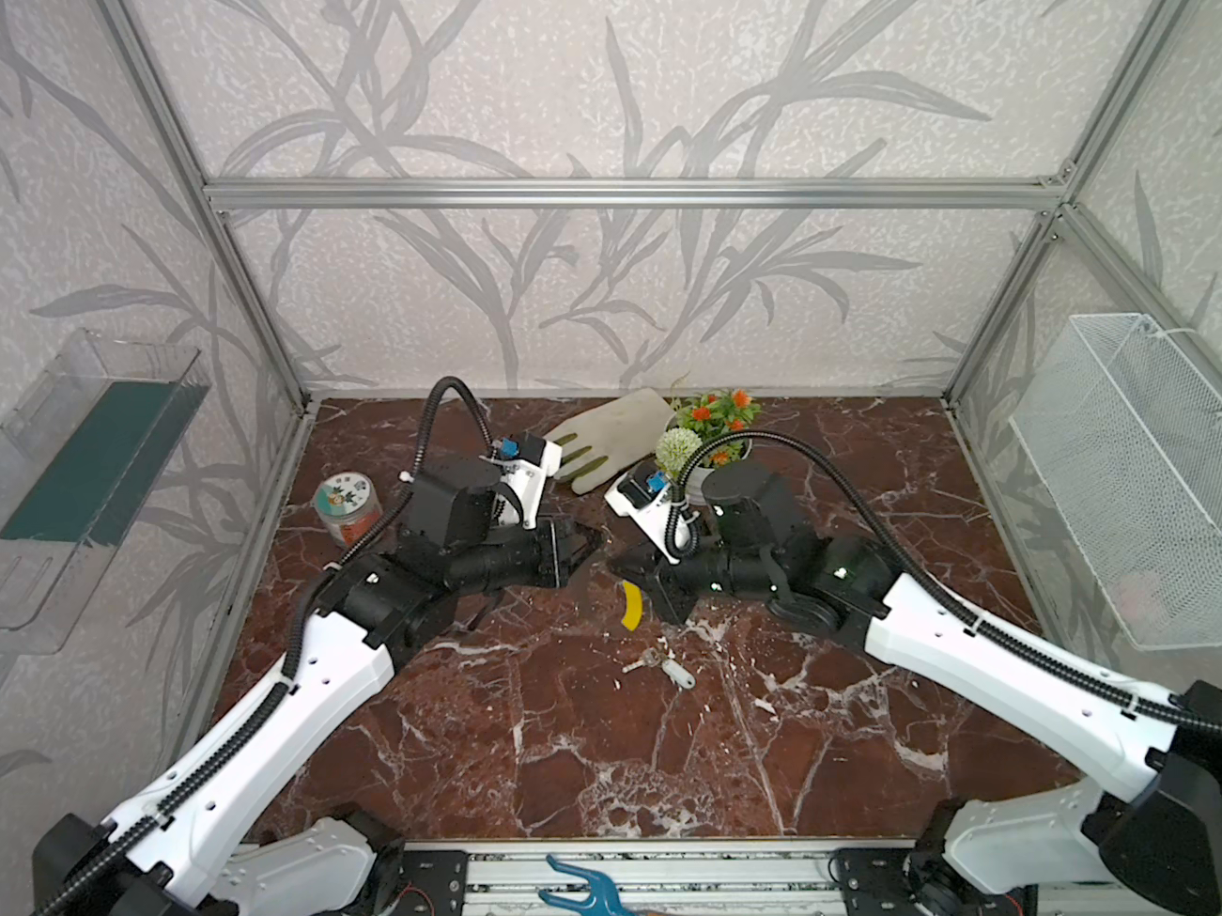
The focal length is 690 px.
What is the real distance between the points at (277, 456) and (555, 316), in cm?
55.1
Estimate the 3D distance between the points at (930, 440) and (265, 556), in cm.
108.9
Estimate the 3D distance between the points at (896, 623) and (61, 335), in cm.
86.6
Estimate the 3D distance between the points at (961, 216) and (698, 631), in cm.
72.5
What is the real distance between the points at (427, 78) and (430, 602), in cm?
68.7
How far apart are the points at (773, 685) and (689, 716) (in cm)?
11.9
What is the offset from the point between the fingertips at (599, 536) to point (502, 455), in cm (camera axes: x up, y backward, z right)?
8.6, 6.7, -9.3
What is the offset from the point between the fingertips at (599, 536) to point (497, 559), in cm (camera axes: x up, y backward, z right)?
-0.7, 11.5, -9.1
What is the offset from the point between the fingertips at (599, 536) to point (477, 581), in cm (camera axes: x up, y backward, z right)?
-2.4, 12.7, -10.6
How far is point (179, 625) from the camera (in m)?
0.94
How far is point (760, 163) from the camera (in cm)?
96.5
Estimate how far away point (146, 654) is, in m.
0.88
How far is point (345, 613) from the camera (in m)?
0.51
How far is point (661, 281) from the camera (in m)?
1.12
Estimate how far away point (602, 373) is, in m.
1.26
